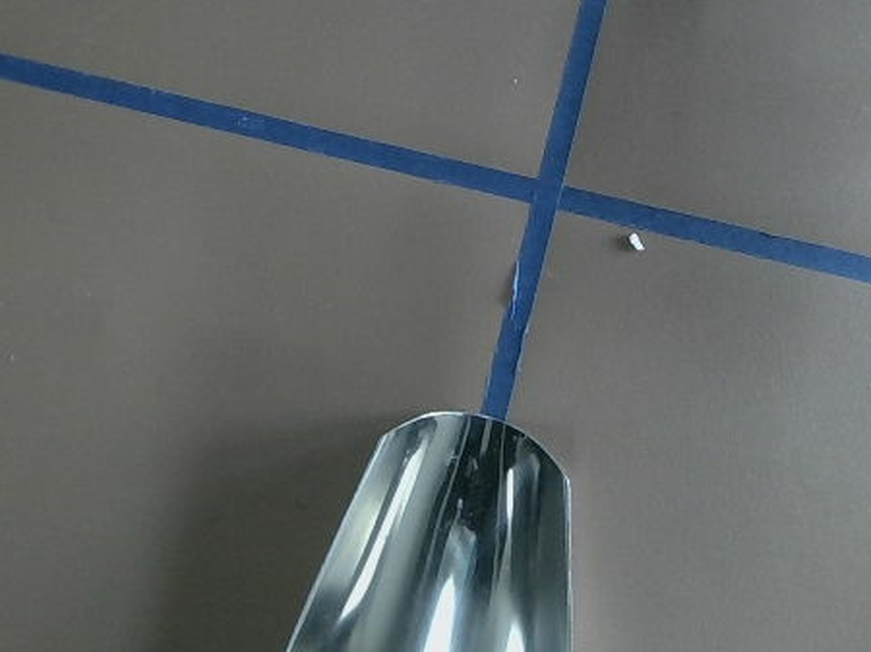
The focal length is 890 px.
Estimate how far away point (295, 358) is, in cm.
34.2
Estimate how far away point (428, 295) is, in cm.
34.5
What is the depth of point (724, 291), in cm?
34.6
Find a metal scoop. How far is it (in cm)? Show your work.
Position in the image: (438, 606)
Opposite edges: (324, 563), (568, 563)
Apparent span = 568 - 324 = 244 px
True span ≈ 8.7 cm
Distance from the camera = focal length × true span / apparent span = 890 × 8.7 / 244 = 31.7 cm
